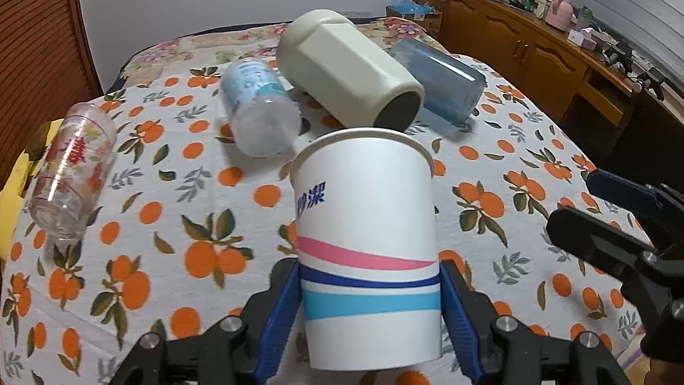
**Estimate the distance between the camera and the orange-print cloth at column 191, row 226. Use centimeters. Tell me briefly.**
Approximately 17.6 cm.

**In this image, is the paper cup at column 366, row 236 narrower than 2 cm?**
No

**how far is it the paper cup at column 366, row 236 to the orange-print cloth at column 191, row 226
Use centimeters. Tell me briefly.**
14.7 cm

